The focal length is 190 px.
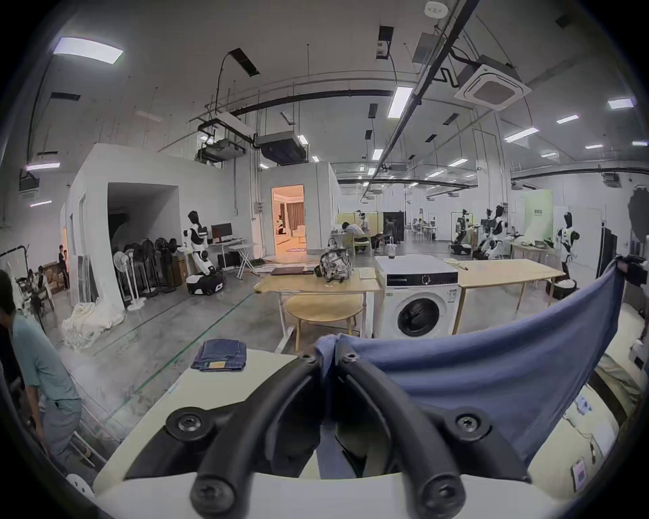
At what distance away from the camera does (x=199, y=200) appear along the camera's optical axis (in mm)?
4308

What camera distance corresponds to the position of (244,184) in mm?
5376

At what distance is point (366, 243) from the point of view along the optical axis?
228.22 inches

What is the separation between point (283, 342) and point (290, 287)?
67.0 cm

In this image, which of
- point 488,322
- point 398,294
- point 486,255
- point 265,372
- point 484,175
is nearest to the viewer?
point 265,372

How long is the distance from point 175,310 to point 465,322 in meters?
4.331

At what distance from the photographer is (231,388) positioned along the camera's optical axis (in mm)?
638

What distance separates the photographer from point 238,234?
5663mm

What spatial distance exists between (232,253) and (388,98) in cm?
687.3

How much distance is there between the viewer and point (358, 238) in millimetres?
6061

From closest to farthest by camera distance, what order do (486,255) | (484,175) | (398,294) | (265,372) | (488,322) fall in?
1. (265,372)
2. (398,294)
3. (488,322)
4. (486,255)
5. (484,175)

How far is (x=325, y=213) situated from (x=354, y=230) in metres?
1.144

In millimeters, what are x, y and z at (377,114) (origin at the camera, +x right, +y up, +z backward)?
(1969, 5460, -5702)

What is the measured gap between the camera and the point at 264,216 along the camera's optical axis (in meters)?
6.253

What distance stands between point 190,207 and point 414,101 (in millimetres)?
5631

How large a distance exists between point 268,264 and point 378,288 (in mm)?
4423

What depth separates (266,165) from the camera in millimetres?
6106

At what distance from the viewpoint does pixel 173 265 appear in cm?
359.4

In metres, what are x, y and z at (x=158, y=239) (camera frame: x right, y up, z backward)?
(-3.856, 0.480, -3.372)

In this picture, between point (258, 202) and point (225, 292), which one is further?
point (258, 202)

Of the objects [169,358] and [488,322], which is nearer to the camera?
[169,358]

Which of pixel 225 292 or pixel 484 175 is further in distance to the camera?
pixel 484 175

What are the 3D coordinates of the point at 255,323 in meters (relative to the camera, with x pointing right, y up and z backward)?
(-0.868, -0.799, -2.239)
